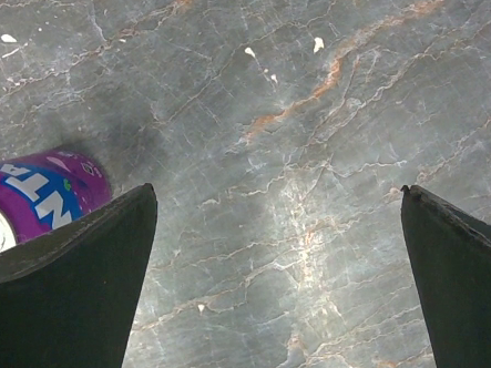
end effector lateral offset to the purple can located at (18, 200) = 5 inches to the left
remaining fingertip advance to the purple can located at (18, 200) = 1 inch
